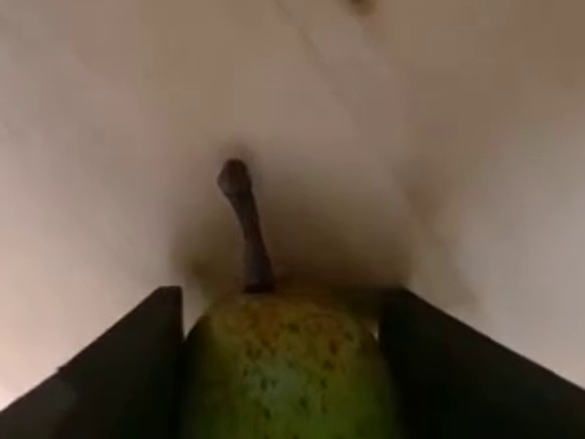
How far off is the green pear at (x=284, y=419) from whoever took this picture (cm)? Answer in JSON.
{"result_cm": 8.3}
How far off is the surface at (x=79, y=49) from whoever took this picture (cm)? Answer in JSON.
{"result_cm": 7.1}
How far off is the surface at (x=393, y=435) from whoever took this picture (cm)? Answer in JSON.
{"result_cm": 8.8}
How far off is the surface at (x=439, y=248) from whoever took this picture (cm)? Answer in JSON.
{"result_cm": 8.8}
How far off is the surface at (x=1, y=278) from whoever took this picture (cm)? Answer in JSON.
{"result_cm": 9.7}
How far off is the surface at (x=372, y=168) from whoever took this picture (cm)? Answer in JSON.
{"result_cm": 8.0}
